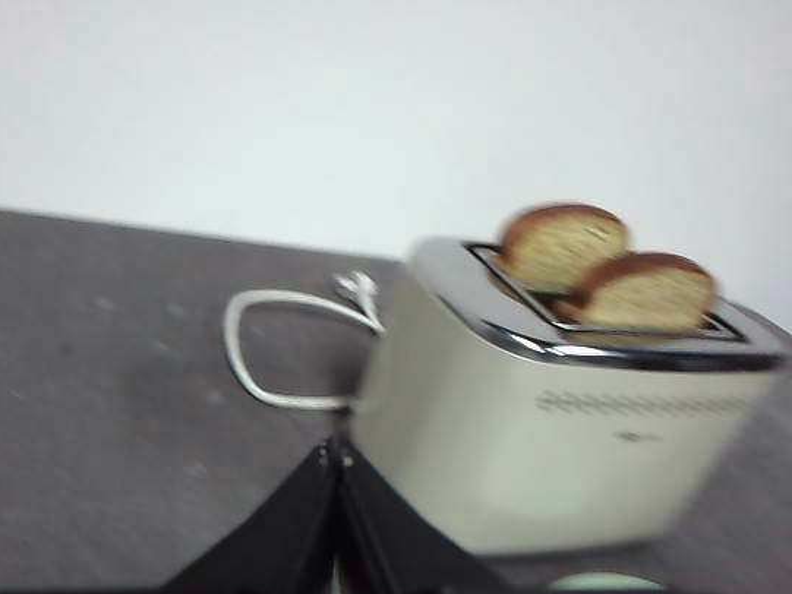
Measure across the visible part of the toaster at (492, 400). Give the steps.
True size: about 24.7 cm
Edges: (366, 371), (722, 454)
Size in pixels = sqrt((722 - 366)^2 + (454 - 371)^2) = 366 px
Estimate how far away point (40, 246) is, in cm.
69.0
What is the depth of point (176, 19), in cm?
69.4
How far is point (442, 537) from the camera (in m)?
0.092
